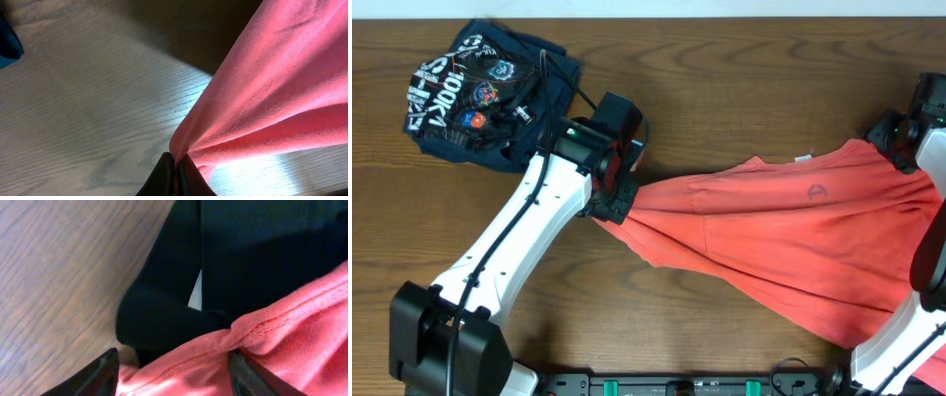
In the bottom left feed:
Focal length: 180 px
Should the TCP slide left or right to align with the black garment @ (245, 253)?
Should be right.
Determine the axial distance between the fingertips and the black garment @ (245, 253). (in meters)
The black garment @ (245, 253) is 0.040 meters ahead.
